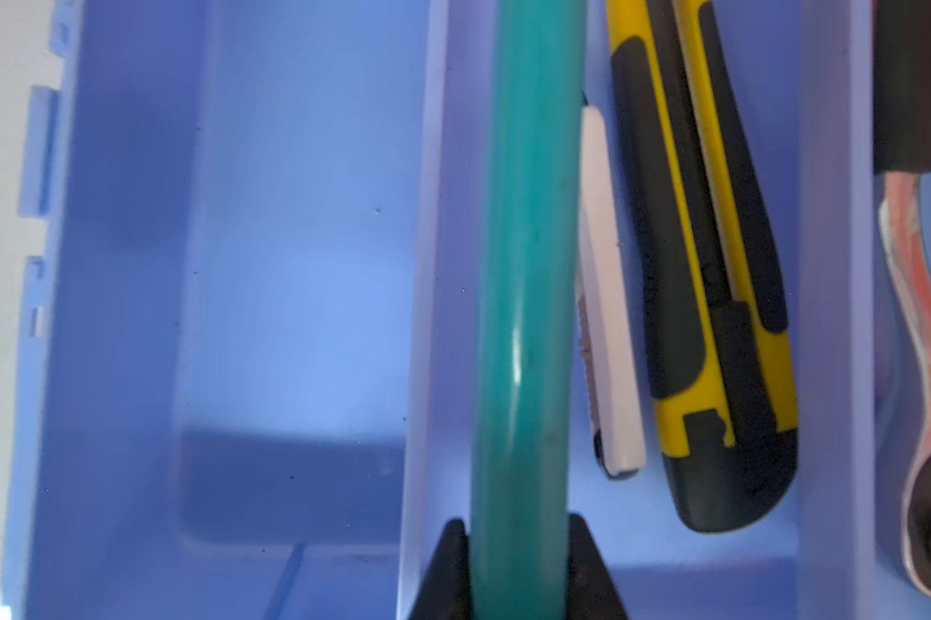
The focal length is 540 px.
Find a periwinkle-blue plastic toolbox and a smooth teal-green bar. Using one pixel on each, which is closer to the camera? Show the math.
Periwinkle-blue plastic toolbox: at (253, 177), depth ≈ 21.0 cm
Smooth teal-green bar: at (519, 536), depth ≈ 6.2 cm
Depths: 6.2 < 21.0
Closer to the camera: smooth teal-green bar
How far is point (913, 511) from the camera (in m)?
0.109
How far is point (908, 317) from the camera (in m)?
0.116
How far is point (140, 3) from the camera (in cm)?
16.2
